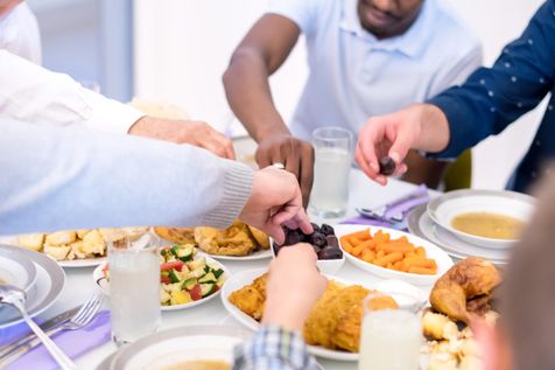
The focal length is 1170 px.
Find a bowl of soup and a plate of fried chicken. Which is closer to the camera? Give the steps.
Bowl of soup: pixel (483, 216), depth ≈ 227.3 cm
Plate of fried chicken: pixel (322, 318), depth ≈ 170.8 cm
Comparison: 170.8 < 227.3
Closer: plate of fried chicken
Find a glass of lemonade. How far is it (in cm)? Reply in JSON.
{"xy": [134, 287], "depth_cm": 172.3}
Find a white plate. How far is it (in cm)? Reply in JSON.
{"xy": [254, 325], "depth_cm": 174.7}
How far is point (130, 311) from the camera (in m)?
1.725
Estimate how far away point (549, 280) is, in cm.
120.4
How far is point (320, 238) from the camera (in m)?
1.925
